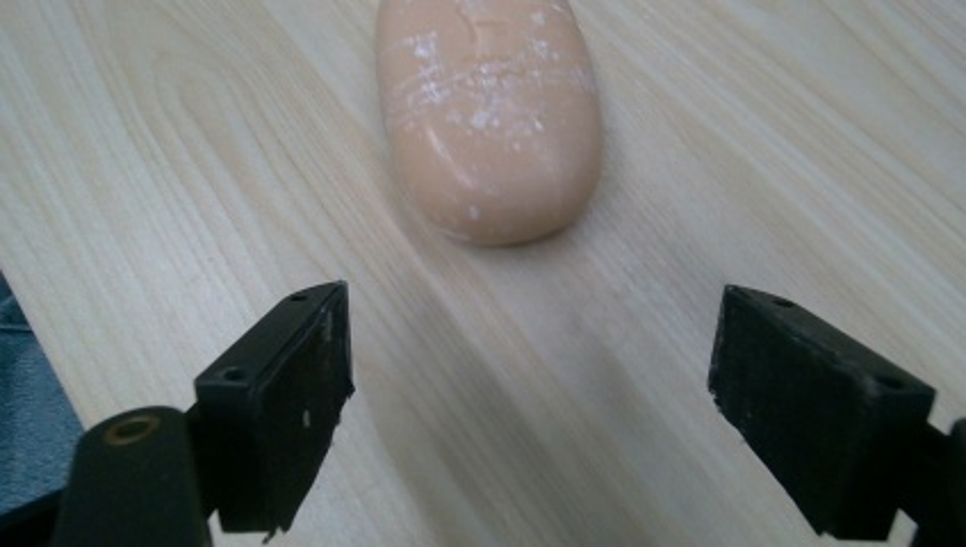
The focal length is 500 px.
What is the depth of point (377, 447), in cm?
12.9
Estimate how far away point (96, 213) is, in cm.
14.5
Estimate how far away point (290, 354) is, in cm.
7.1
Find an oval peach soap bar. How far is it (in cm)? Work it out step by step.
Position in the image: (488, 87)
Opposite edges: (383, 121), (600, 121)
Size in the image = 600 - 383 = 217 px
True size ≈ 5.7 cm
Distance from the camera = focal length × true size / size in the image = 500 × 5.7 / 217 = 13.1 cm
